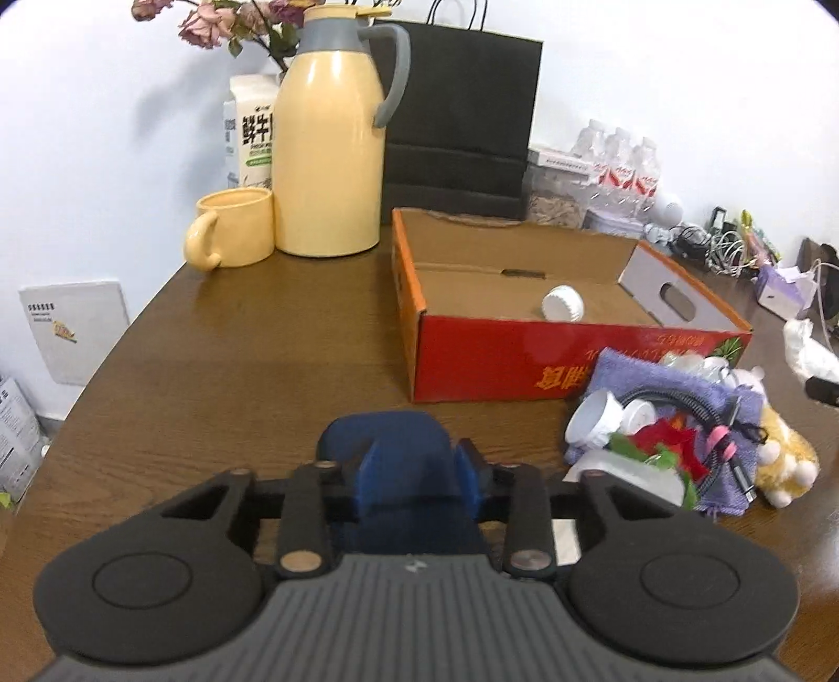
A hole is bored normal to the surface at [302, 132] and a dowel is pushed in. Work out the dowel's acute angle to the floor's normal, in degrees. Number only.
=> 89
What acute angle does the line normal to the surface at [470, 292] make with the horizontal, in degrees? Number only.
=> 88
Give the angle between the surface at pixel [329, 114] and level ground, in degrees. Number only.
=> 85
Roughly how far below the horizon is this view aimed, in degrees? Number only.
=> 34
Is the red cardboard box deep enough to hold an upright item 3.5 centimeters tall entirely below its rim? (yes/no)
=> Yes
